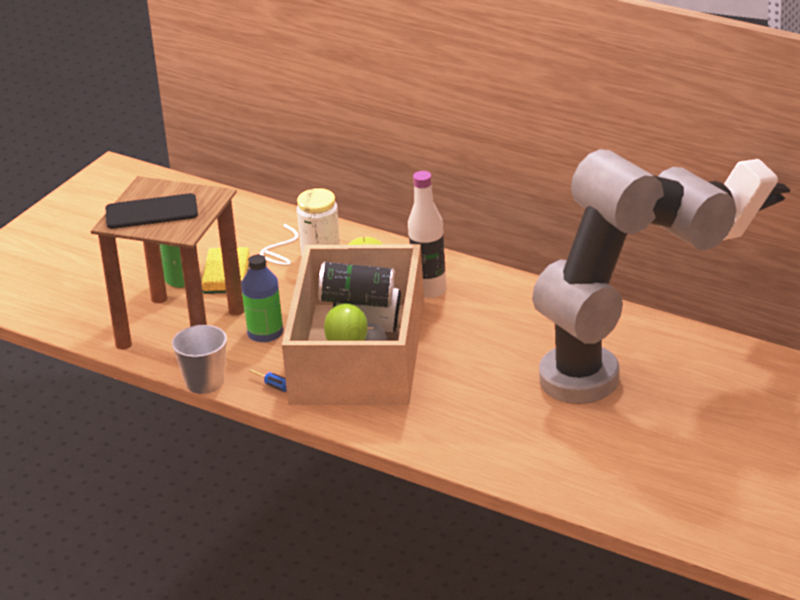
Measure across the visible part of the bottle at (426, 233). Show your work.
Physical size ≈ 5.7 cm
Edge pixels: (409, 235), (442, 233)
Size in the image = √((442 - 409)² + (235 - 233)²) = 33 px
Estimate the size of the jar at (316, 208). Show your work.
Physical size ≈ 10.0 cm
Edge pixels: (314, 189), (320, 244)
Size in the image = √((320 - 314)² + (244 - 189)²) = 55 px
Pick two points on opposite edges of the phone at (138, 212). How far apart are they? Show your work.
Physical size ≈ 15.1 cm
Edge pixels: (106, 216), (196, 205)
Size in the image = √((196 - 106)² + (216 - 205)²) = 91 px
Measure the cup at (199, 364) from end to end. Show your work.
Physical size ≈ 11.5 cm
Edge pixels: (199, 325), (199, 393)
Size in the image = 393 - 325 = 68 px
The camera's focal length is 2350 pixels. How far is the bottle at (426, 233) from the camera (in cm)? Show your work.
Depth = focal length × physical size / size in the image = 2350 × 5.7 / 33 = 405.9 cm
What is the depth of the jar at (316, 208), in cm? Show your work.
Depth = focal length × physical size / size in the image = 2350 × 10.0 / 55 = 427.3 cm
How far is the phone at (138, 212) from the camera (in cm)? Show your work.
Depth = focal length × physical size / size in the image = 2350 × 15.1 / 91 = 389.9 cm
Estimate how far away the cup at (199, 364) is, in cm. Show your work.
Depth = focal length × physical size / size in the image = 2350 × 11.5 / 68 = 397.4 cm
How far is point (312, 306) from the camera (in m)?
4.06
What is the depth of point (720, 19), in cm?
389.6
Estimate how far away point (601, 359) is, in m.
3.83
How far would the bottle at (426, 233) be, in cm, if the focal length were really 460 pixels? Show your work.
Depth = focal length × physical size / size in the image = 460 × 5.7 / 33 = 79.5 cm
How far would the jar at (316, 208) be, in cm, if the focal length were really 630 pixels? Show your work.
Depth = focal length × physical size / size in the image = 630 × 10.0 / 55 = 114.5 cm
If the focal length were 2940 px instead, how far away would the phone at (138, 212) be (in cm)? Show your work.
Depth = focal length × physical size / size in the image = 2940 × 15.1 / 91 = 487.8 cm
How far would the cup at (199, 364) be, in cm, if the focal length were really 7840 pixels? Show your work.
Depth = focal length × physical size / size in the image = 7840 × 11.5 / 68 = 1325.9 cm
